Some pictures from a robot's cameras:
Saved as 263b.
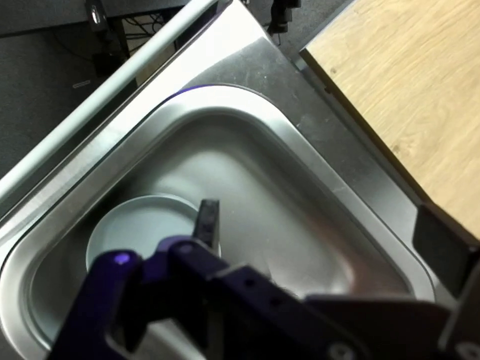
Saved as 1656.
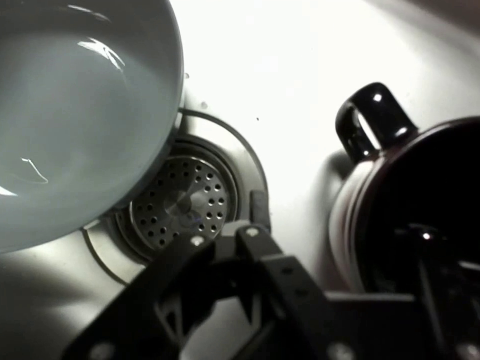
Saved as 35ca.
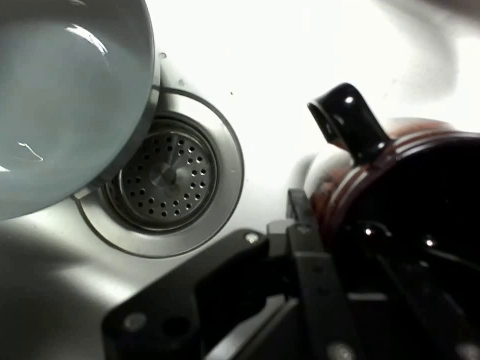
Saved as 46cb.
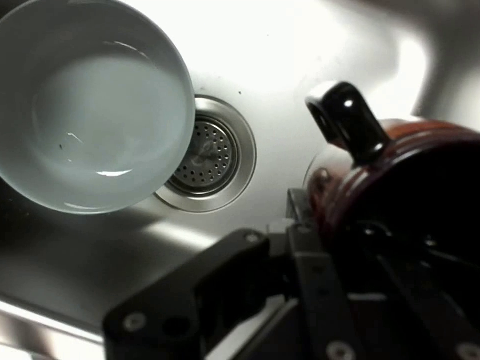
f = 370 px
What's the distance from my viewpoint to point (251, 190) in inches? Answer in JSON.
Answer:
{"answer_in": 15.0}
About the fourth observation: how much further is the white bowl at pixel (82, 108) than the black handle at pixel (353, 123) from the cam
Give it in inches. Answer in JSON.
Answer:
{"answer_in": 8.8}
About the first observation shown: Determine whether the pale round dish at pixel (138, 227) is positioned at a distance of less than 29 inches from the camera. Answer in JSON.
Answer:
{"answer": true}
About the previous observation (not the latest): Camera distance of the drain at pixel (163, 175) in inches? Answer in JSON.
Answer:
{"answer_in": 10.4}
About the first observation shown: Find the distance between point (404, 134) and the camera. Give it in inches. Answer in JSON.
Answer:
{"answer_in": 19.4}
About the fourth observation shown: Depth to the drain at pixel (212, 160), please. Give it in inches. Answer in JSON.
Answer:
{"answer_in": 14.8}
